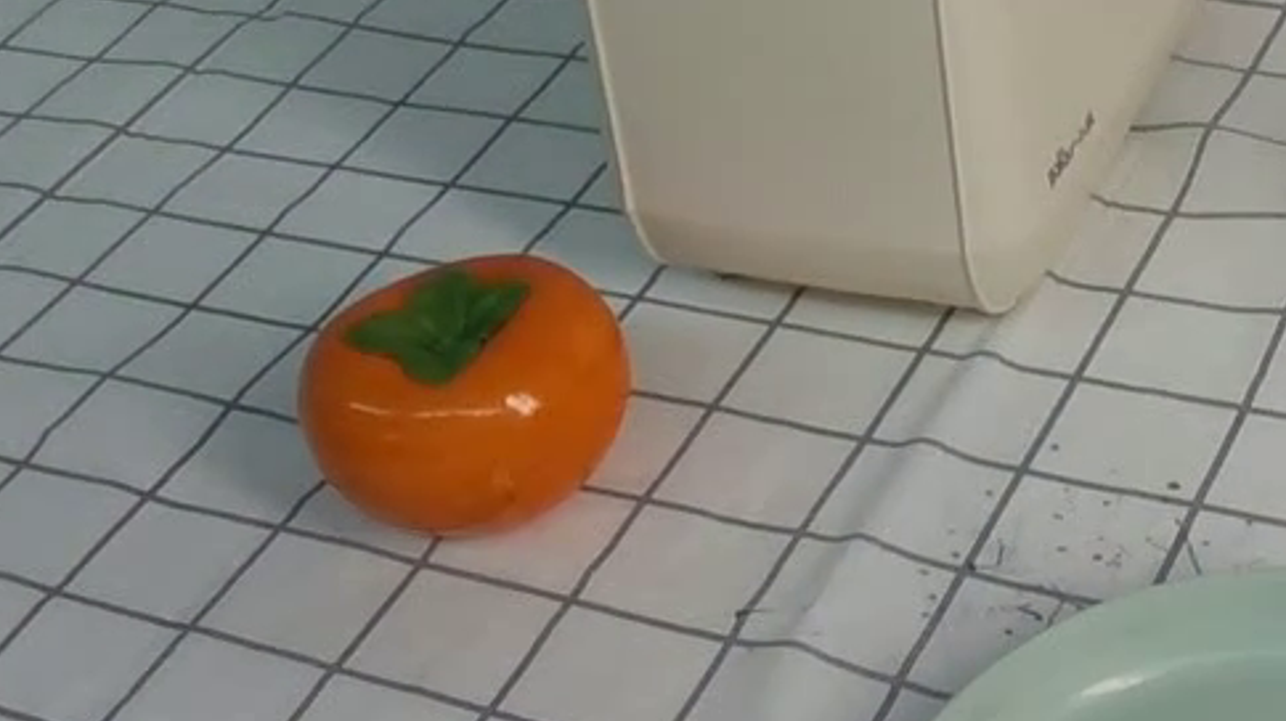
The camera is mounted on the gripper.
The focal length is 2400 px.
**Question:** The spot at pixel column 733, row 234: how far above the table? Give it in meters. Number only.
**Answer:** 0.035

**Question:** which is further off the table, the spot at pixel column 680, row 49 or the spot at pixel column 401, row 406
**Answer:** spot at pixel column 680, row 49

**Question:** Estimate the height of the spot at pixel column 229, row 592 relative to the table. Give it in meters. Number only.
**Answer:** 0.000

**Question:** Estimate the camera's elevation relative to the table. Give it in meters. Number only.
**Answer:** 0.422

